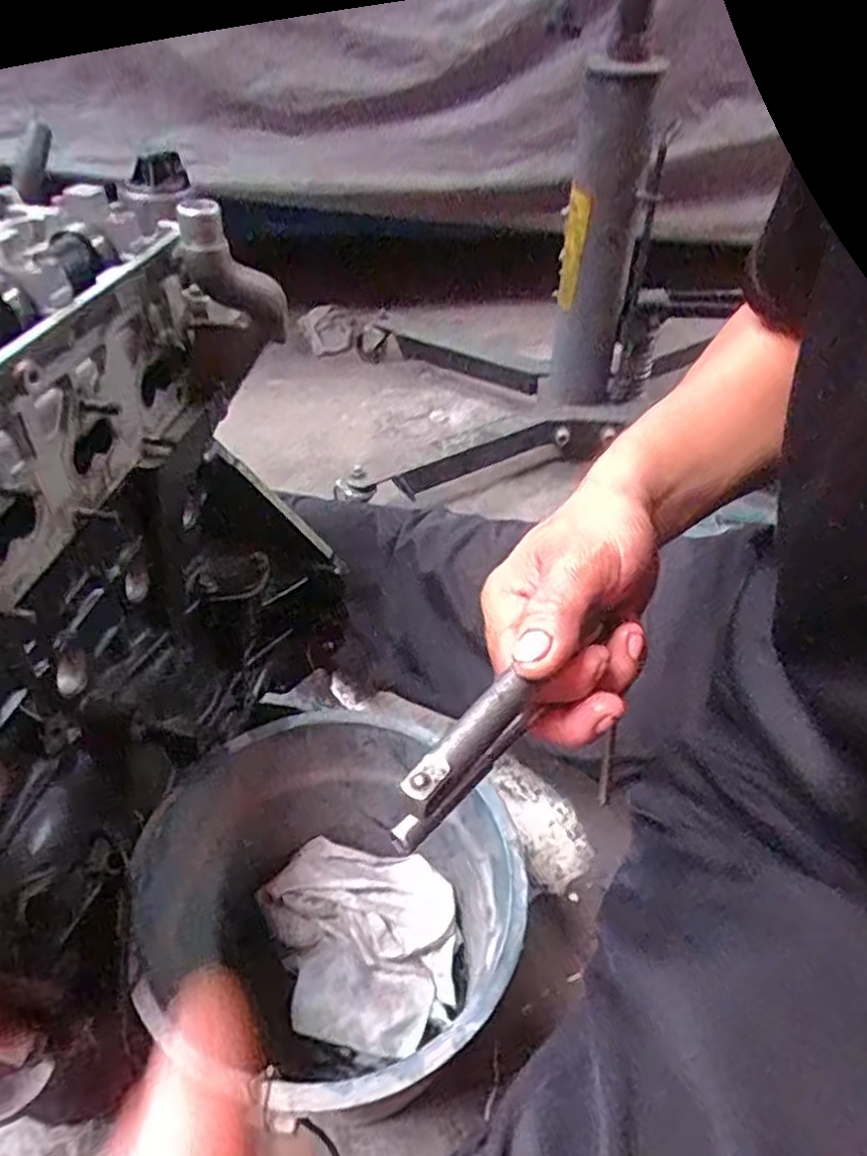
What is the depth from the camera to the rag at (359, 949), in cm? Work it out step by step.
Edges: (359, 849), (359, 1058)
Actual span parallel to the image plane ≈ 17.9 cm
Apparent span = 1058 - 849 = 209 px
Focal length ≈ 720 px
Distance = focal length * actual span / apparent span = 720 * 17.9 / 209 = 61.7 cm
